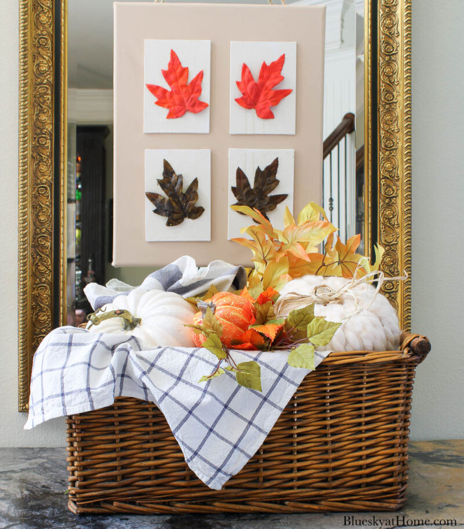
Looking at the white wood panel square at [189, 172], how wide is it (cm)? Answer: about 10.9 cm
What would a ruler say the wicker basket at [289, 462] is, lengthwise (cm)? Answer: about 42.5 cm
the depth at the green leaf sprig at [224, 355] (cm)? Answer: about 87.1 cm
